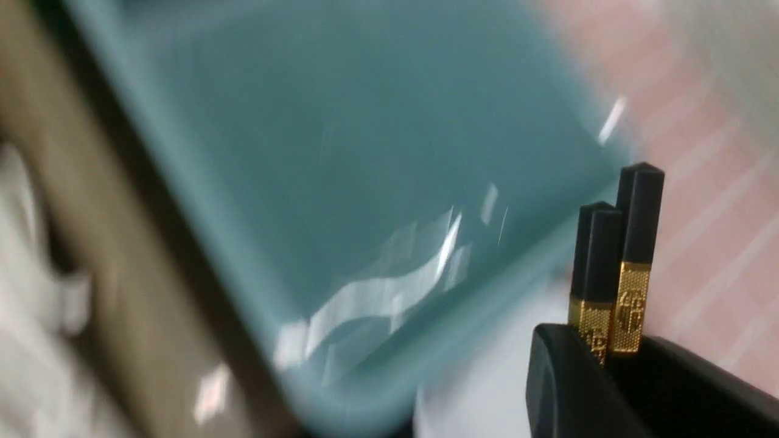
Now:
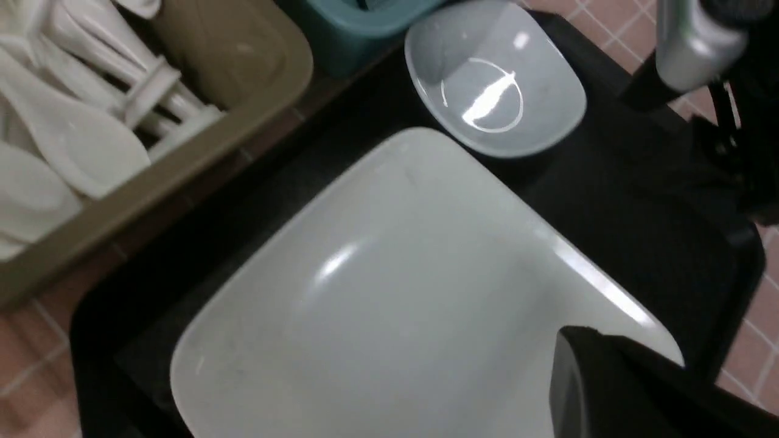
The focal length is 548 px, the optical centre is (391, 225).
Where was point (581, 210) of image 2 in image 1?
out of view
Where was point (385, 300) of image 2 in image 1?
out of view
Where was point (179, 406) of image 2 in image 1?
out of view
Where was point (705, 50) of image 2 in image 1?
moved
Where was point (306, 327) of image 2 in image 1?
out of view
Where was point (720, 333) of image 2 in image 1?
out of view
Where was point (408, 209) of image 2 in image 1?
out of view
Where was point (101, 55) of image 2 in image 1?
out of view
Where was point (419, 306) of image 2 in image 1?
out of view
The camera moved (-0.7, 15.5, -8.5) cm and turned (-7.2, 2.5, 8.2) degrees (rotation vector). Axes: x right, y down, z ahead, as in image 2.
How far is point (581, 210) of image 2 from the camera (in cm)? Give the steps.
Match in image 1: out of view, so can't triangulate
Depth by eye: about 39.4 cm
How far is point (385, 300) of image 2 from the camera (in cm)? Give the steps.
Match in image 1: out of view, so can't triangulate
Depth by eye: about 32.7 cm
